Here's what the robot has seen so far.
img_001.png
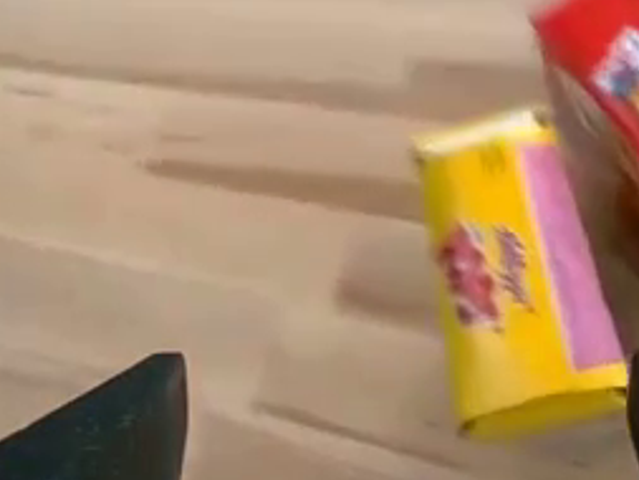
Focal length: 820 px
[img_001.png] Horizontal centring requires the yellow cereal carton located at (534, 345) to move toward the left.
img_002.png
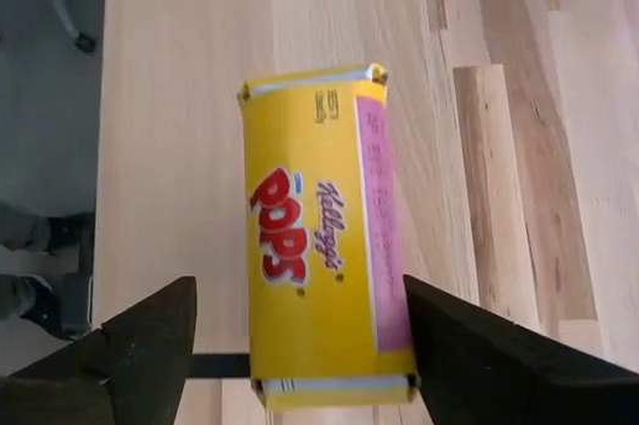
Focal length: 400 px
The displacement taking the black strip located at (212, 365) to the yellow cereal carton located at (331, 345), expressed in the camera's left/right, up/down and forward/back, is 1 inch right, 1 inch up and 4 inches back.
